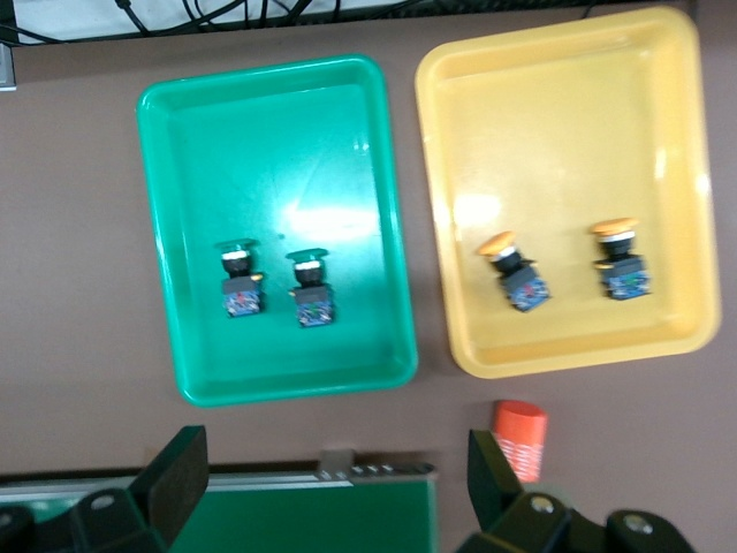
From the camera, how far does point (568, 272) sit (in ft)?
1.536

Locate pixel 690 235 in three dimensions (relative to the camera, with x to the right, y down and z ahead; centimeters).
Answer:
(32.1, -4.3, 44.4)

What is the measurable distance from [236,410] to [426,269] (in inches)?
10.21

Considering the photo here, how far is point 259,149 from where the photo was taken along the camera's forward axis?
0.470 meters

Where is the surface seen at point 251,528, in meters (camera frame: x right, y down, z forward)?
(-0.115, 0.240, 0.425)

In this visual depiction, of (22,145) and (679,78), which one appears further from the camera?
(22,145)

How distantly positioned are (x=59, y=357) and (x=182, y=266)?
0.582 ft

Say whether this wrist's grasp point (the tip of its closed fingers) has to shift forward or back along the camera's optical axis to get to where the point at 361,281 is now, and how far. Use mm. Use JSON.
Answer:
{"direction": "forward", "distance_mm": 312}

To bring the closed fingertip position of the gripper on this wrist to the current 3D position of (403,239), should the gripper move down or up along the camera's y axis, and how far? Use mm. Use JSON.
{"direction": "up", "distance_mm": 101}

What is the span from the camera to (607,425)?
475 mm

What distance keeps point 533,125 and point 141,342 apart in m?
0.480

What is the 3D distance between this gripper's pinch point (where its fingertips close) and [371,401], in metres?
0.328

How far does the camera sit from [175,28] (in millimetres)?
460

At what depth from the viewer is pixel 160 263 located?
1.504 feet

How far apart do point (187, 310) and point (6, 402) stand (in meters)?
0.239

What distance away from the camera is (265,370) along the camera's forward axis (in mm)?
486

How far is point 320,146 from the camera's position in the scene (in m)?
0.467

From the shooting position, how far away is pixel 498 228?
46.7cm

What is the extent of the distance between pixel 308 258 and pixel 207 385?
17.8 cm

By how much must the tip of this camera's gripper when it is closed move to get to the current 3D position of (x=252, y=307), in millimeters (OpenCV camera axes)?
(-111, -30, 293)

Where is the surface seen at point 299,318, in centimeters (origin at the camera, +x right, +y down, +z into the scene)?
(-7.3, 4.1, 45.5)

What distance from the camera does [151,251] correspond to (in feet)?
1.577

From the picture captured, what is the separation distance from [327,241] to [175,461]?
0.361 m

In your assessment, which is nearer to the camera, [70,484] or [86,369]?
[70,484]
